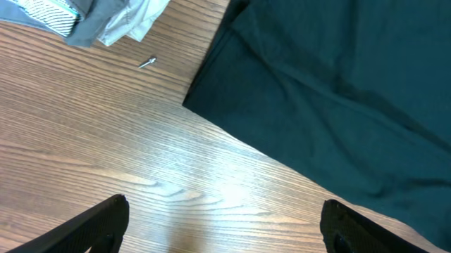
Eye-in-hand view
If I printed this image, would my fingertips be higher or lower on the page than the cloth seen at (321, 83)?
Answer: lower
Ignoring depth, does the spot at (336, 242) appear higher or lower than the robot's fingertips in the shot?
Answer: lower
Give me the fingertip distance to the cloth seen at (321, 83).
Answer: 9.4 in
